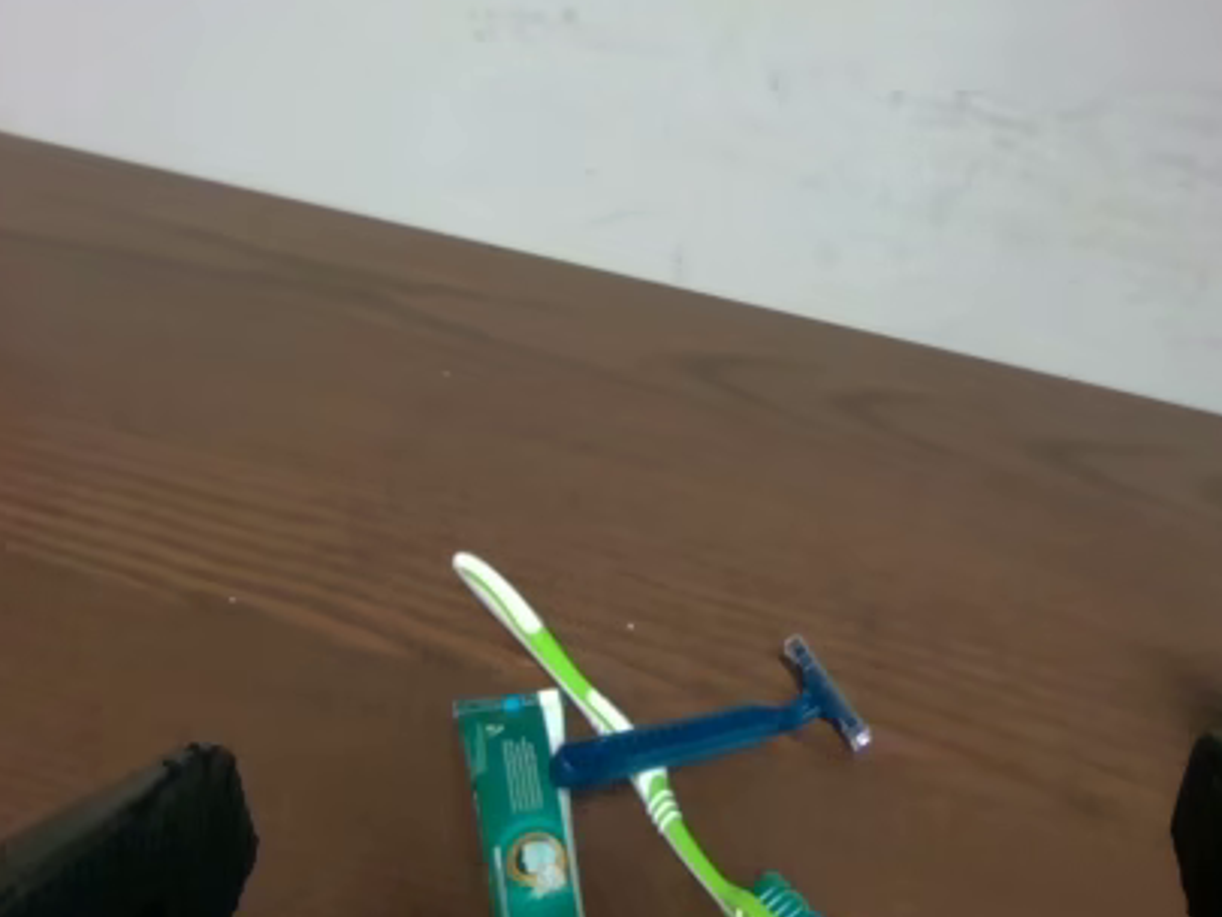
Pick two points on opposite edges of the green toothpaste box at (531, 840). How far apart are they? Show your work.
Real span ≈ 2.3 cm
Edge pixels: (484, 847), (571, 835)
Span in pixels = sqrt((571 - 484)^2 + (847 - 835)^2) = 88 px
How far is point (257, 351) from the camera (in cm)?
46.6
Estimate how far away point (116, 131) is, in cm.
61.9
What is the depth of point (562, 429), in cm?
45.8
